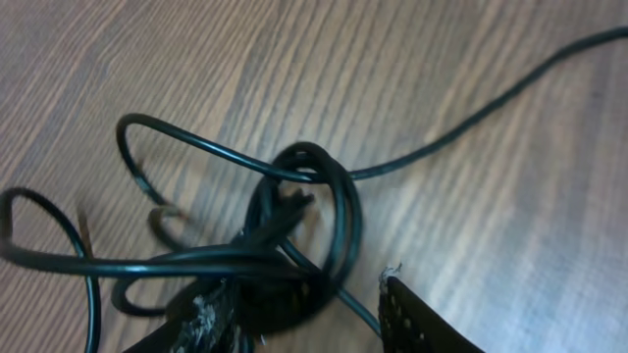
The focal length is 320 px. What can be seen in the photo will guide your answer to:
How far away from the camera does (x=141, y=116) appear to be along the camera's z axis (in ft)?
0.630

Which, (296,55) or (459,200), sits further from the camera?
(296,55)

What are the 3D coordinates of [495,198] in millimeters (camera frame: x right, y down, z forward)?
(95, 11, 167)

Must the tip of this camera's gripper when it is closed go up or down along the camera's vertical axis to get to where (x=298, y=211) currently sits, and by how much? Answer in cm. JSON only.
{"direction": "up", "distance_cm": 2.0}

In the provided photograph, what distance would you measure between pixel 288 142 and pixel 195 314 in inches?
4.98

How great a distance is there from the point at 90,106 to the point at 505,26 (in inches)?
10.26

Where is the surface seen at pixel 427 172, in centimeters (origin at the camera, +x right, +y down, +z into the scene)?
(6.1, -0.3, 17.3)

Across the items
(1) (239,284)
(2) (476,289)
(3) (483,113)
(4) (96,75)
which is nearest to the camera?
(1) (239,284)

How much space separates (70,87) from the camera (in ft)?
0.665

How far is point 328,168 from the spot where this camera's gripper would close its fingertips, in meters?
0.051

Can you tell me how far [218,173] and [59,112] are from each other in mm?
114

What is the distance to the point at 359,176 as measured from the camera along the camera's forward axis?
0.173 m

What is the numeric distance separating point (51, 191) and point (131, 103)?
6.9cm

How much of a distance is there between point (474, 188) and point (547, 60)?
9.1 centimetres

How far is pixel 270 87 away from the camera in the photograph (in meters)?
0.192

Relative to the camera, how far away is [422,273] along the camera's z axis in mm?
161

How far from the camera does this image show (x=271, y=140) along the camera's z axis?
18.4 cm

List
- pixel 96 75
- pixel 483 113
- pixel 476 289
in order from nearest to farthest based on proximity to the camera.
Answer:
pixel 476 289 → pixel 483 113 → pixel 96 75

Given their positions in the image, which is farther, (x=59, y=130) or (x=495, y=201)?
(x=59, y=130)

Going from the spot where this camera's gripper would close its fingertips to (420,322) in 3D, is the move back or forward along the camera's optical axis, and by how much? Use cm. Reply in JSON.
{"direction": "back", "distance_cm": 2.9}

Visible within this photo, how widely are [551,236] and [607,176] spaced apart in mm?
46

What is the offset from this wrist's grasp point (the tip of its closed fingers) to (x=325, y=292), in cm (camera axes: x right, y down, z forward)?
(0.4, 0.6, 1.4)

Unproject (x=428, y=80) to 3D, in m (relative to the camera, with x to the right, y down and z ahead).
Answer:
(0.066, -0.056, 0.186)

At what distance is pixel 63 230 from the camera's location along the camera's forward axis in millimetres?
180

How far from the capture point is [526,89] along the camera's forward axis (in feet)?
0.593

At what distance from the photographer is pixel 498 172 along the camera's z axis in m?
0.171

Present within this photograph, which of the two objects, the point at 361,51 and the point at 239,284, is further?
the point at 361,51
